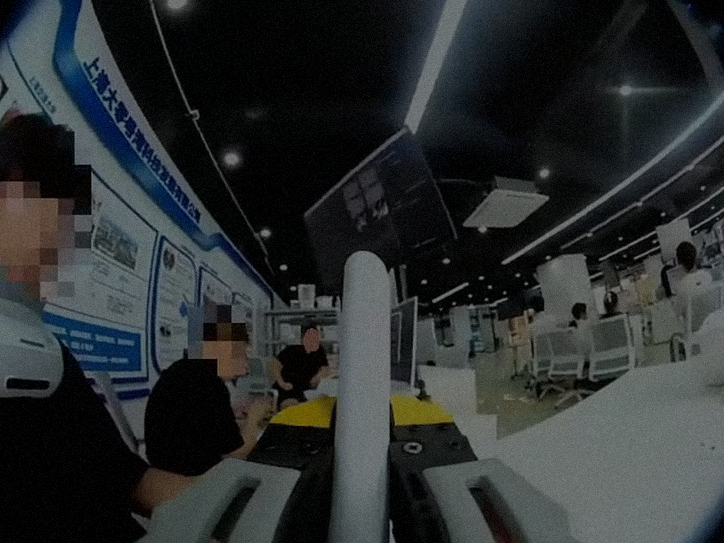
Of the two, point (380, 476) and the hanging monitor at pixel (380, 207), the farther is the hanging monitor at pixel (380, 207).
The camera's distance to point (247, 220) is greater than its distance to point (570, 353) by 133 cm.
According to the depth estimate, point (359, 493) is 6 cm from the camera.
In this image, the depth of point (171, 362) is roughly 164 cm.
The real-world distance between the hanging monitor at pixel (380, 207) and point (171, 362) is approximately 197 cm.
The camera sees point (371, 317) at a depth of 11 cm.
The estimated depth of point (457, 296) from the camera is 550 cm.
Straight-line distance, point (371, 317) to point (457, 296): 578 cm.
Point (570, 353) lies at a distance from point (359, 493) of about 315 cm.
